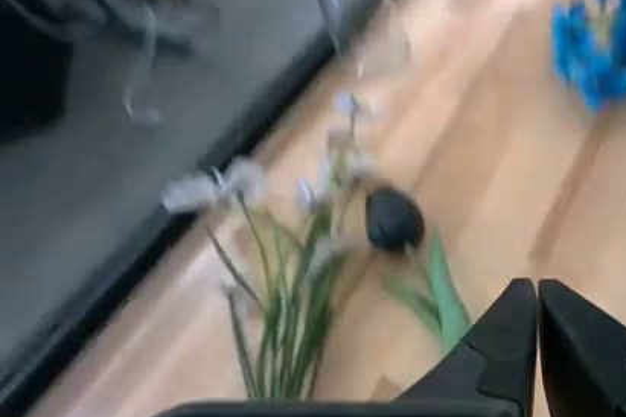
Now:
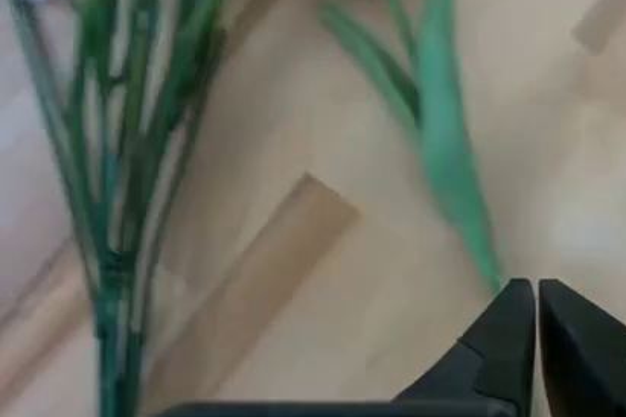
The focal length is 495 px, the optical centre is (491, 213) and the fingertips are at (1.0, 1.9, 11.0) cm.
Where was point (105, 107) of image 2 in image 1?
[275, 358]
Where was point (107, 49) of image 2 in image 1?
[277, 327]
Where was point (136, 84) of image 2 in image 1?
[289, 342]
